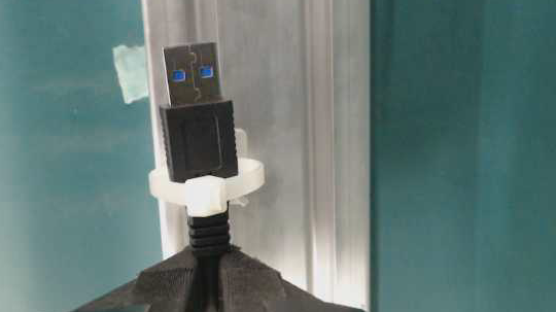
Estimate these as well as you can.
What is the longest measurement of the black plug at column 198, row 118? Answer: 3cm or so.
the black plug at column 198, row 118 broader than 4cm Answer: no
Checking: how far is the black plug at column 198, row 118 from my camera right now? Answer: Its depth is about 15cm.
